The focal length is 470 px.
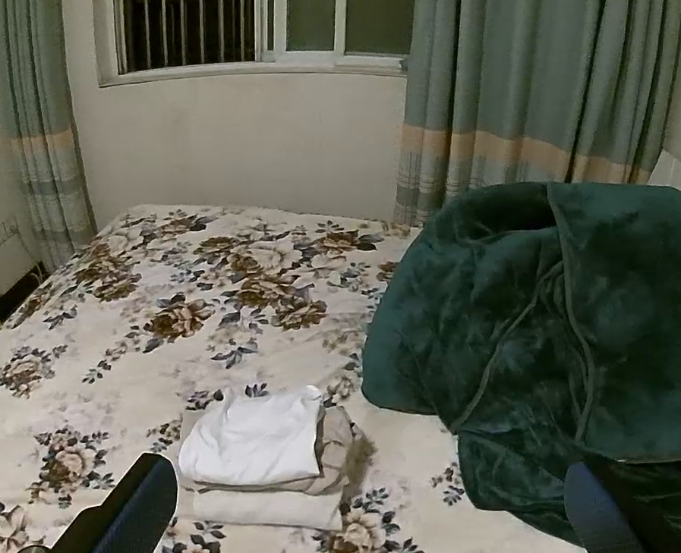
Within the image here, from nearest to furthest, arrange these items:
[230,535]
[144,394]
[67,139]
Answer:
[230,535] < [144,394] < [67,139]

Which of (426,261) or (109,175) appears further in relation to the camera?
(109,175)

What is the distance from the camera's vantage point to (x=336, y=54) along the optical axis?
60.99 inches

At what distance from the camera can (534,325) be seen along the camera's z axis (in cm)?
88.0

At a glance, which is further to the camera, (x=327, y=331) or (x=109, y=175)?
(x=109, y=175)

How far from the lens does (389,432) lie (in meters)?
0.845

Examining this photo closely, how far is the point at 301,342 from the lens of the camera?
104.0cm

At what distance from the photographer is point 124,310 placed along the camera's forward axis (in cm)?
115.1

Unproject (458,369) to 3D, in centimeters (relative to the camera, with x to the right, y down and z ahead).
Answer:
(22.9, 17.9, 86.6)

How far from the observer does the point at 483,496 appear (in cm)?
71.3

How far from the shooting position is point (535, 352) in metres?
0.848

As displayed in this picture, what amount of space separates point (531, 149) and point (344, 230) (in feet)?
2.260

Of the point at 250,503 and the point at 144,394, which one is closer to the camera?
the point at 250,503

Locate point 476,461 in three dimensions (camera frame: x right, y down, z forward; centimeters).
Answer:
(24.2, 32.8, 75.9)

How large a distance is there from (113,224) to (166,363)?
842 millimetres

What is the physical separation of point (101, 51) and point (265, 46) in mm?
750

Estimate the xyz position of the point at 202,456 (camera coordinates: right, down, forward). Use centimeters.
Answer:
(-21.7, 27.2, 65.7)

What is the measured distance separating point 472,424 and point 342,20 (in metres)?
1.391

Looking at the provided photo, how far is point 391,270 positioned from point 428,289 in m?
0.293

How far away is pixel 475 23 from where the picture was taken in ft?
4.083

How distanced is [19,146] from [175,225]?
107.6 cm

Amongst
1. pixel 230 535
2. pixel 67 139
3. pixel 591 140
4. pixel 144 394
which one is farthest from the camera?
pixel 67 139

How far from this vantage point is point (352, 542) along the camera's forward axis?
2.146 feet
